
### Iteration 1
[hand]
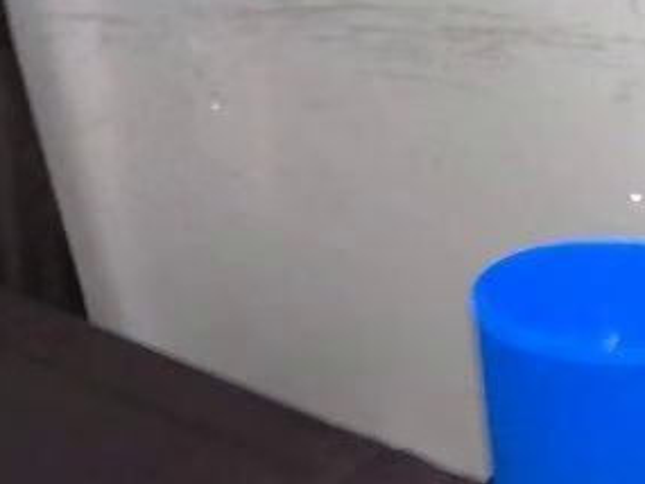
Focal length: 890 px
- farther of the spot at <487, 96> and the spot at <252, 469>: the spot at <487, 96>
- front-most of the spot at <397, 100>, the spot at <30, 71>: the spot at <397, 100>
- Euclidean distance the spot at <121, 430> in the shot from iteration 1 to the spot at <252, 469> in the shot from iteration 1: 0.084 meters
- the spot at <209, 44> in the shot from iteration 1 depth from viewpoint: 0.840 meters

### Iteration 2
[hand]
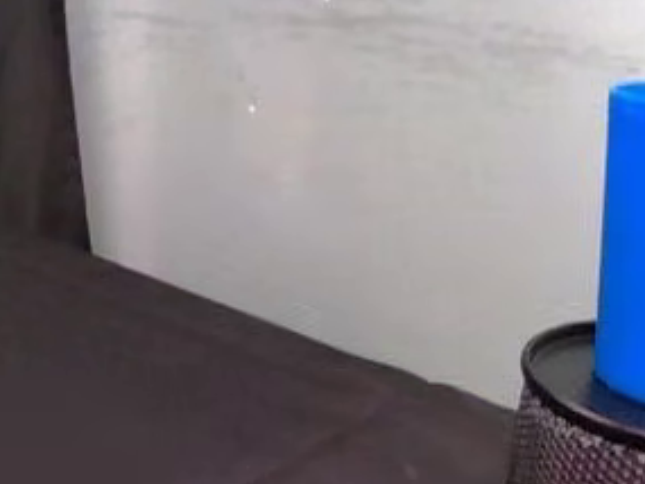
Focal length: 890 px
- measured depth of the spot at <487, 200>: 0.765 meters
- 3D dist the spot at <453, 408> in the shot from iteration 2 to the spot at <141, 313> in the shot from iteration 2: 0.205 meters
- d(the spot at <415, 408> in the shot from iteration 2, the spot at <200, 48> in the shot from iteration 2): 0.586 meters
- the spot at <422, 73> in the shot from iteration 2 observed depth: 0.781 meters
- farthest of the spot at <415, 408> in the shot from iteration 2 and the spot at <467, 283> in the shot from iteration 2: the spot at <467, 283> in the shot from iteration 2
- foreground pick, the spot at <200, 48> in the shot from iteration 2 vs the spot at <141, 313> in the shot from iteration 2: the spot at <141, 313> in the shot from iteration 2
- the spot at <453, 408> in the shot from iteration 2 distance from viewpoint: 0.449 meters
